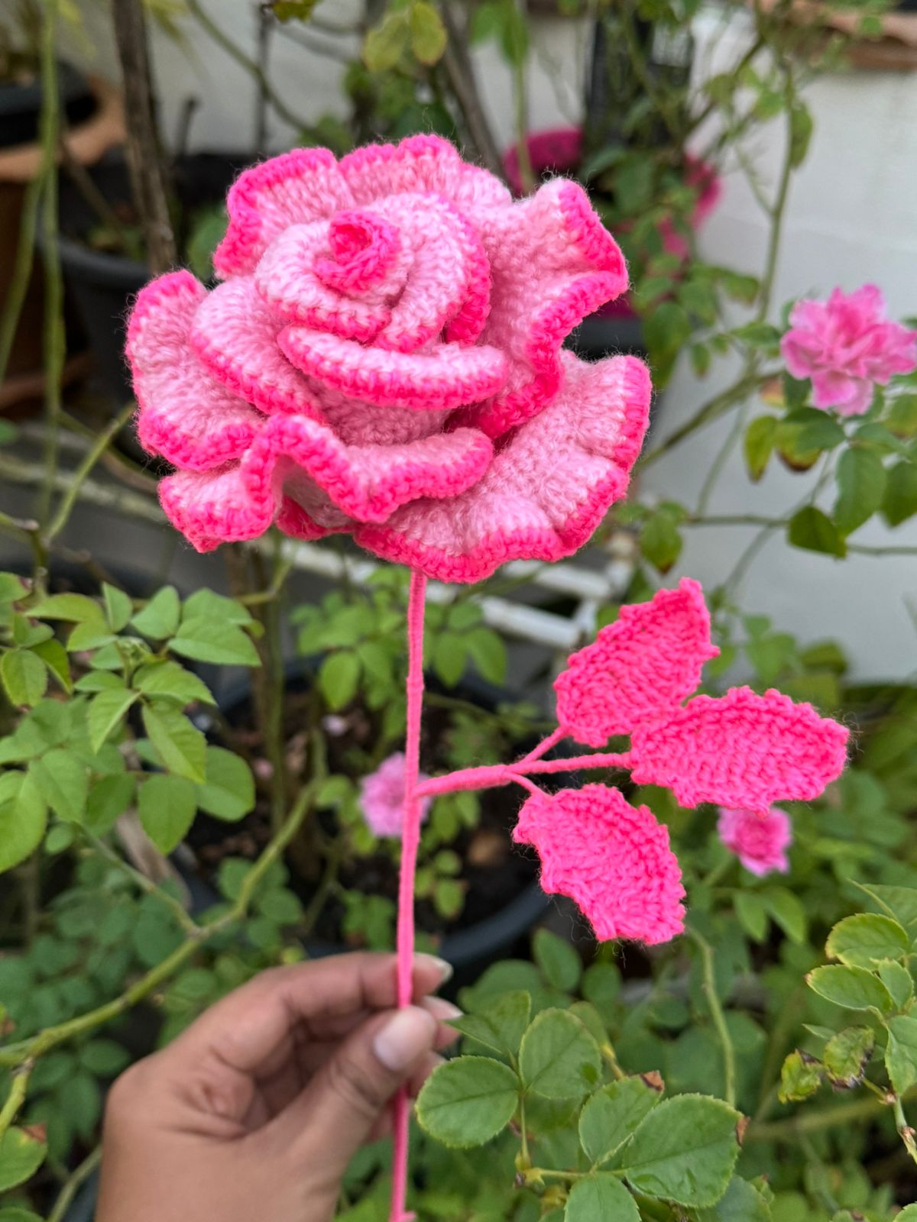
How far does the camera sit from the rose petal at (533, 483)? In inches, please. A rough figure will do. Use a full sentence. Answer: The camera sees the rose petal at (533, 483) at a depth of 11 inches.
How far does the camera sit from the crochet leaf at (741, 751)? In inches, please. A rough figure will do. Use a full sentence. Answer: The camera sees the crochet leaf at (741, 751) at a depth of 11 inches.
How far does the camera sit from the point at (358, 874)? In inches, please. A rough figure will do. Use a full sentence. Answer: The camera sees the point at (358, 874) at a depth of 26 inches.
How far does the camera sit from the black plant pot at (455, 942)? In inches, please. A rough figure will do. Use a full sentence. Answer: The camera sees the black plant pot at (455, 942) at a depth of 23 inches.
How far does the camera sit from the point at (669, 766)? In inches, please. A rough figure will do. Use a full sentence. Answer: The camera sees the point at (669, 766) at a depth of 11 inches.
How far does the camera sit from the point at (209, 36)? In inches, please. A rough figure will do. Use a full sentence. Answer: The camera sees the point at (209, 36) at a depth of 33 inches.
